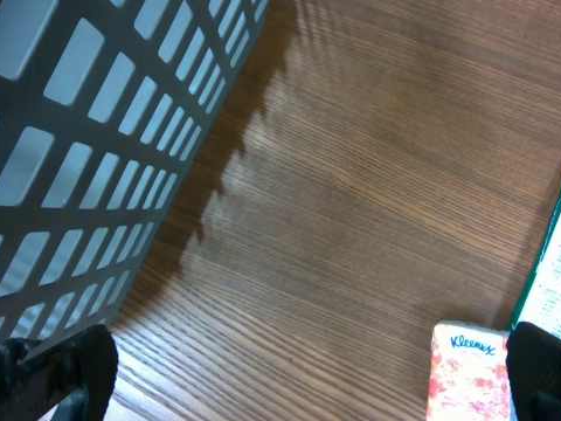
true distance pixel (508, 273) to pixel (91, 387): 29.1 centimeters
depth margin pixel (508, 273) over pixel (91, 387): 19.1 centimeters
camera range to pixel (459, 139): 28.9 centimeters
